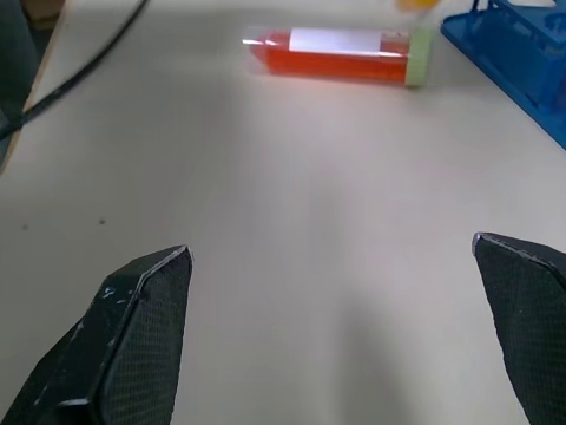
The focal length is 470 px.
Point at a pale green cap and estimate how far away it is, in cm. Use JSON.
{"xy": [419, 53], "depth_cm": 27.3}
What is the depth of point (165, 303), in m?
0.08
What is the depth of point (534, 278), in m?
0.08
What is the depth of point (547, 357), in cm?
7.3
